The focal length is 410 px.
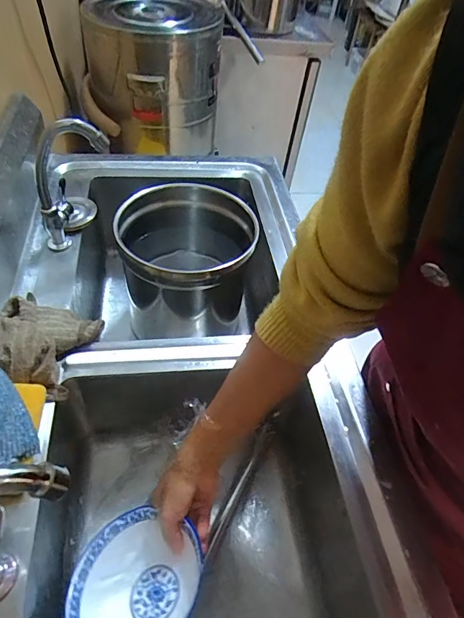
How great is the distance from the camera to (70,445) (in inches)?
22.87

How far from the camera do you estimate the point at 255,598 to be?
1.692ft

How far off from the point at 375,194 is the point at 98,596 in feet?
1.71

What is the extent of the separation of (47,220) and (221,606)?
0.57 metres

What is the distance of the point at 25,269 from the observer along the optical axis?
0.60 metres

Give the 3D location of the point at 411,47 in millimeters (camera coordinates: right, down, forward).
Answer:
(86, -127, 203)

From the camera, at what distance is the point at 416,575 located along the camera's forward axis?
391mm

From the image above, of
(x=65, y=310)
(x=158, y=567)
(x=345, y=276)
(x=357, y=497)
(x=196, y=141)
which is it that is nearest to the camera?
(x=345, y=276)

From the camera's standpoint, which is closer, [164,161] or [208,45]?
[164,161]

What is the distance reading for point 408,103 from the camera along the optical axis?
0.20 metres

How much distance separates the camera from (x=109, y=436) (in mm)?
617

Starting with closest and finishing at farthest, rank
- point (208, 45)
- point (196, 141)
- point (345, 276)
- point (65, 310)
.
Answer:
point (345, 276) < point (65, 310) < point (208, 45) < point (196, 141)

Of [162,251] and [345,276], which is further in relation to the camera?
[162,251]

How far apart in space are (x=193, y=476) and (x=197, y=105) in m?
1.04

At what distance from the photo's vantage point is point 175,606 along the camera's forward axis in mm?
452

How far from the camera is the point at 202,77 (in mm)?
1120

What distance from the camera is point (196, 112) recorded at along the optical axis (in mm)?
1177

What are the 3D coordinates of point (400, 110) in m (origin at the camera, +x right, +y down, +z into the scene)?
(0.082, -0.097, 0.205)

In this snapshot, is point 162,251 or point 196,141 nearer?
point 162,251

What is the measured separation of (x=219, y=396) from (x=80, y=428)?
9.91 inches

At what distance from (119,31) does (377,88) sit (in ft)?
3.83

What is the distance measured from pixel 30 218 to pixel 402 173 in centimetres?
64.3

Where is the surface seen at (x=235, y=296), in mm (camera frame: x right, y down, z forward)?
(5, -23, 768)
